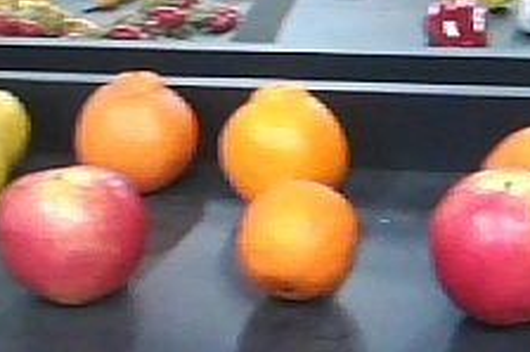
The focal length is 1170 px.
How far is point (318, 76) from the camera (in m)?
1.074
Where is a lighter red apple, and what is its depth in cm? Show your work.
Position in the image: (67, 225)
Edges: (69, 166), (69, 303)
Span in the image = 303 - 166 = 137 px
Real span ≈ 8.9 cm
Depth = focal length * real span / span in the image = 1170 * 8.9 / 137 = 76.0 cm
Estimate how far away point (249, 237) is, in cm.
74.4
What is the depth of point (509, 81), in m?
1.036
